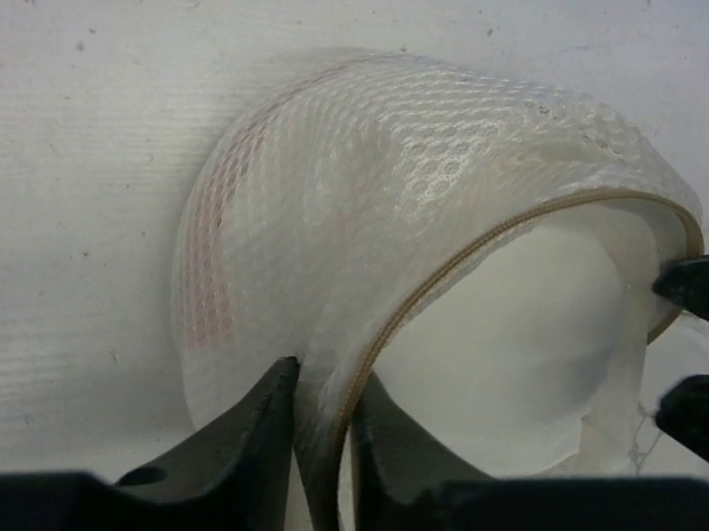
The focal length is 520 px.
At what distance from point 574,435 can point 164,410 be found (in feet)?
0.49

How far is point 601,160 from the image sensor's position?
14.6 cm

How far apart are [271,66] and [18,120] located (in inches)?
3.36

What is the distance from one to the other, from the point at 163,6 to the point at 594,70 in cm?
19.8

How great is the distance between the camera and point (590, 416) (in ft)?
0.62

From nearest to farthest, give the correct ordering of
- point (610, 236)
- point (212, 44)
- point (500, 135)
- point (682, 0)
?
point (500, 135) < point (610, 236) < point (212, 44) < point (682, 0)

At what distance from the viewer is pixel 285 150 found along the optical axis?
0.16 metres

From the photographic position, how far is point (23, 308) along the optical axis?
0.551 feet

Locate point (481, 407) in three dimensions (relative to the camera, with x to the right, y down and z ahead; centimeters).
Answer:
(4.1, 4.6, 16.7)

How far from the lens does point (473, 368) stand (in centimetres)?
16.4

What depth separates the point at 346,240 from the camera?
0.465ft

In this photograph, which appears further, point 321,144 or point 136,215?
point 136,215

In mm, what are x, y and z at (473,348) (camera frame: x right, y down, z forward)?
(37, 26, 162)

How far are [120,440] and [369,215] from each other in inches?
4.83

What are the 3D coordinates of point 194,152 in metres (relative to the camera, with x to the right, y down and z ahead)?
(-0.057, -0.040, 0.185)

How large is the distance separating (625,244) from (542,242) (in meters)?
0.03

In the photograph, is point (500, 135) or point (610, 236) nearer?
point (500, 135)

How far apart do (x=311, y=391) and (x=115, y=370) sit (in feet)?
0.31

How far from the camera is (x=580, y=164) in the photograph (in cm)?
14.2

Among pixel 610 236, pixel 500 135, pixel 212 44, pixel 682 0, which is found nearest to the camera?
pixel 500 135

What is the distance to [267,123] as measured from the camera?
6.88 inches

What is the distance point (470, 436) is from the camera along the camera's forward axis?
0.17 m

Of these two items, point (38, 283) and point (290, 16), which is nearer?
point (38, 283)
